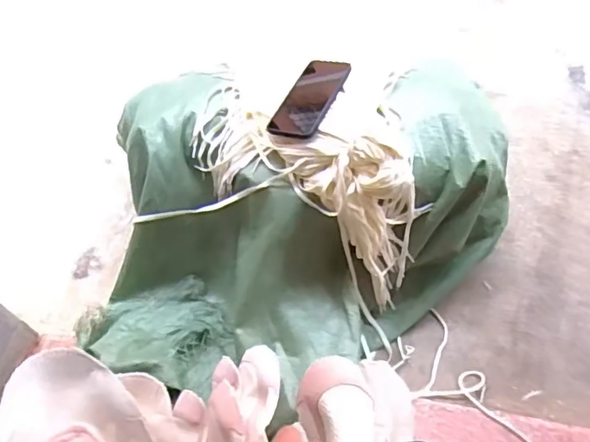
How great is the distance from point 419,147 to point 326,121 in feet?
0.518

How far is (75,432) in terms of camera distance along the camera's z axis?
515mm

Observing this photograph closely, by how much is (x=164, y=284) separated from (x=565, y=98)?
3.535 feet

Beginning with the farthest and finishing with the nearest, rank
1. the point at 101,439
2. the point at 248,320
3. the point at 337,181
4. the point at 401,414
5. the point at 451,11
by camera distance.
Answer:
the point at 451,11, the point at 248,320, the point at 337,181, the point at 401,414, the point at 101,439

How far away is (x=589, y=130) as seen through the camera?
125.3cm

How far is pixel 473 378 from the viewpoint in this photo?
90.8 cm

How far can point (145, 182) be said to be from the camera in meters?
0.929

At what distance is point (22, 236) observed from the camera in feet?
4.881

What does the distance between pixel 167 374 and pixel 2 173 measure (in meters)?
1.253

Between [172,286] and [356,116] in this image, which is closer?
[356,116]

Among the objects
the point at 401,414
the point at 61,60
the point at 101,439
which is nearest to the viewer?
the point at 101,439

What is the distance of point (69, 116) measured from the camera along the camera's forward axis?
1.940m

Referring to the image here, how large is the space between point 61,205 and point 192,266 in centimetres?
91.7

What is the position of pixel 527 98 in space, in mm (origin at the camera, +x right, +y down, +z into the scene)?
(597, -315, 1362)

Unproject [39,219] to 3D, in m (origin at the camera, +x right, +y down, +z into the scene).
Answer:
(-0.754, -0.004, 1.632)

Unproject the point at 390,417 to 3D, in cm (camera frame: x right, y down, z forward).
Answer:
(10.6, 21.7, 59.2)

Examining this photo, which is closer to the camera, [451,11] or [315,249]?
[315,249]

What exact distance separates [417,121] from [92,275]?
2.400ft

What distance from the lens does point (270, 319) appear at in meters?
0.913

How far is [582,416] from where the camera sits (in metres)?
0.859

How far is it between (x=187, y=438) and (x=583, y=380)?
0.662 meters

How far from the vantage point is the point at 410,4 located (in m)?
1.575

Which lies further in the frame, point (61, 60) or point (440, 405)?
point (61, 60)
